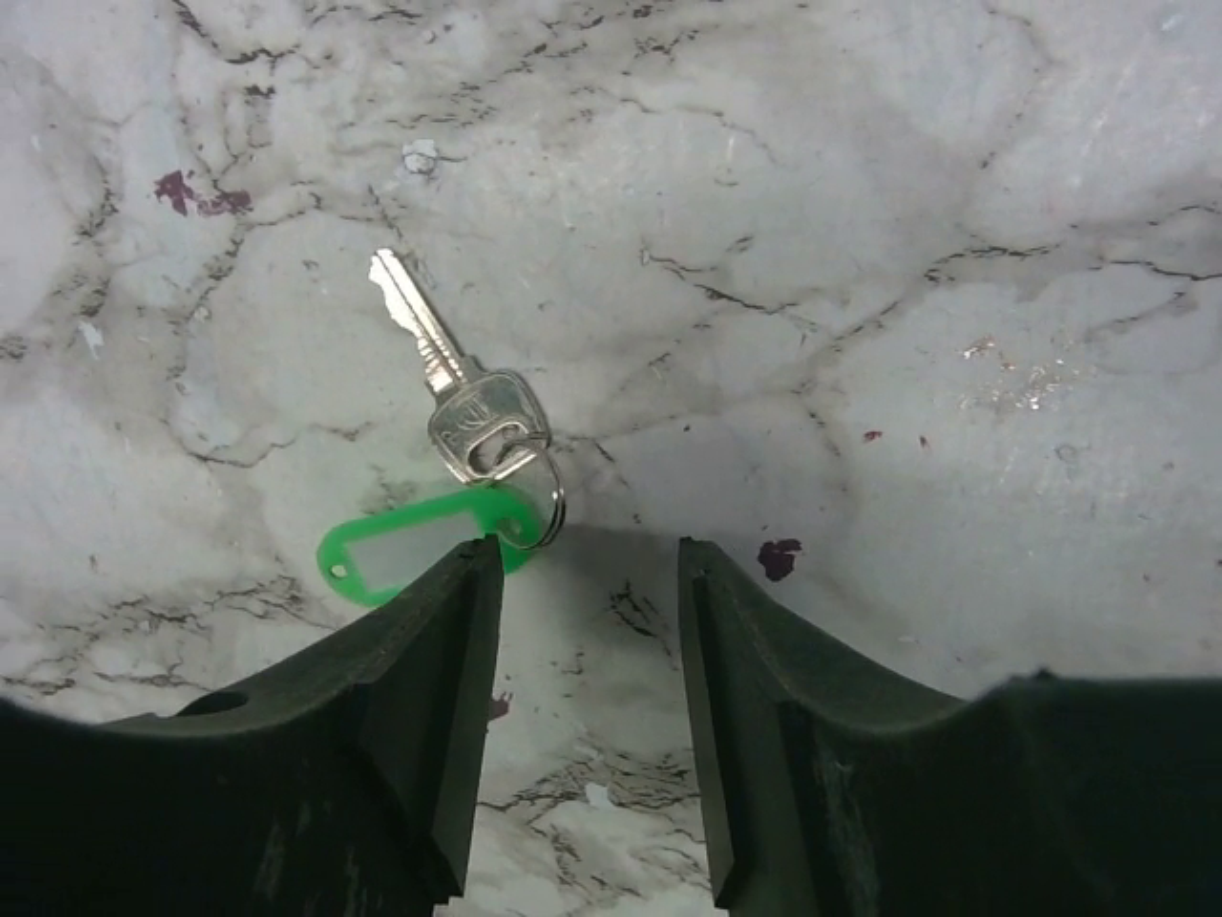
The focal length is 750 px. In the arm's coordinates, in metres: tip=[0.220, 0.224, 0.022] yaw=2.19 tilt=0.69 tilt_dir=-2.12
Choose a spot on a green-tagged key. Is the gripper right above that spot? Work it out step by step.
Green-tagged key: pixel (371, 554)
Where the gripper would land: (603, 545)
Error right in the image ≈ -0.057 m
Error up in the image ≈ -0.007 m
Image right, in the arm's axes = (cos(yaw), sin(yaw)) = (cos(2.19), sin(2.19)) = (-0.580, 0.814)
Image up, in the arm's axes = (-sin(yaw), cos(yaw)) = (-0.814, -0.580)
Move = error right × image right + error up × image up = -0.057 × (-0.580, 0.814) + (-0.007) × (-0.814, -0.580) = (0.039, -0.042) m
Goal = tip + move = (0.220, 0.224) + (0.039, -0.042) = (0.259, 0.182) m
Distance to move = √(0.039² + (-0.042)²) = 0.057 m
Lined up (within 0.02 m)? 0.057 ≥ 0.02, so no
